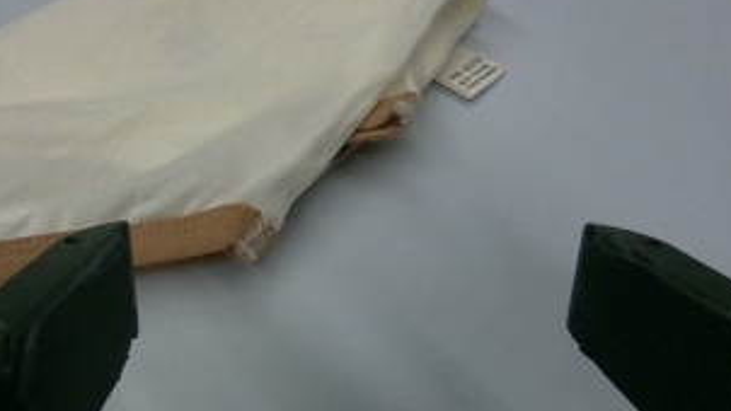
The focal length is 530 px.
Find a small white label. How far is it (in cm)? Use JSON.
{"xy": [473, 73], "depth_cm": 17.9}
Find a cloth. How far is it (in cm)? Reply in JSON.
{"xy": [136, 85], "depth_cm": 19.8}
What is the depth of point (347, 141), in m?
0.156
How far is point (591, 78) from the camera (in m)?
0.172
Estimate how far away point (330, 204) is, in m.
0.162
